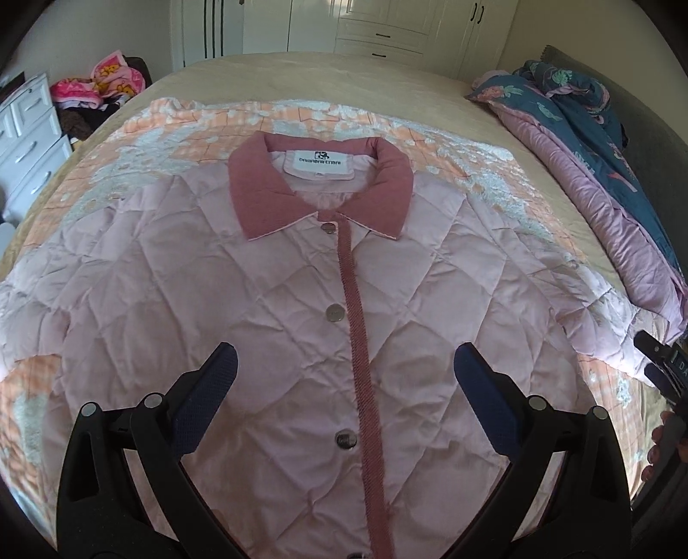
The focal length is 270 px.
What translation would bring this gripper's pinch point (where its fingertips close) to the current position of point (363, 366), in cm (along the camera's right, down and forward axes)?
(1.5, 3.4, 5.8)

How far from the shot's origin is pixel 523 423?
0.177 feet

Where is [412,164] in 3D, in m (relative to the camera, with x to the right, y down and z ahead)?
(0.112, -0.179, 0.400)

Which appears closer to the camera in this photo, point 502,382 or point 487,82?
point 502,382

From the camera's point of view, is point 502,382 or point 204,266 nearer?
point 502,382

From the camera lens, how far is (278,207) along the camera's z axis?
25.7cm

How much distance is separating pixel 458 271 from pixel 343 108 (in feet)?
1.360

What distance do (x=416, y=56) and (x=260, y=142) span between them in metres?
2.377

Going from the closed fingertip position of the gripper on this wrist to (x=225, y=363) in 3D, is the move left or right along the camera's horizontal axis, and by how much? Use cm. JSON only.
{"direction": "left", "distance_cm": 4.8}

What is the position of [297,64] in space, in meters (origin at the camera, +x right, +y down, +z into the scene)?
(-0.186, -0.846, 0.810)

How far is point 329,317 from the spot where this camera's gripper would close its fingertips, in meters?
0.078

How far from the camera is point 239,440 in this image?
139 millimetres

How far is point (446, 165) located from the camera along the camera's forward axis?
418mm

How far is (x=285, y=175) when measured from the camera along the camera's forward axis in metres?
0.300

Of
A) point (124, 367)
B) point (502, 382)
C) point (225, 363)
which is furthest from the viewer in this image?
point (124, 367)

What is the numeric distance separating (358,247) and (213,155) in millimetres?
284

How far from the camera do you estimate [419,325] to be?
0.214 metres

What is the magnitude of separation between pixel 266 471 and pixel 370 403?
0.284 ft

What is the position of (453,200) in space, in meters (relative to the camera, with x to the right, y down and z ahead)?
(0.140, -0.095, 0.311)

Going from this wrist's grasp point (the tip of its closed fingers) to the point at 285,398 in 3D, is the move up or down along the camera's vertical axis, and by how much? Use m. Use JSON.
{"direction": "down", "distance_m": 0.051}

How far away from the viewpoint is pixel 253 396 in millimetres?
160

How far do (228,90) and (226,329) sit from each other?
0.702 meters

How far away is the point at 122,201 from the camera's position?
0.232 meters

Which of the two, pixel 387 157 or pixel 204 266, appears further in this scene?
pixel 387 157

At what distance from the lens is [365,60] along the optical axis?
3.371 feet

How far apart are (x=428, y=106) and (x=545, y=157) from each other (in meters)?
0.398

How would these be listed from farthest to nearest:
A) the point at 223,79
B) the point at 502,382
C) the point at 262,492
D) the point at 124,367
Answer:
1. the point at 223,79
2. the point at 124,367
3. the point at 262,492
4. the point at 502,382
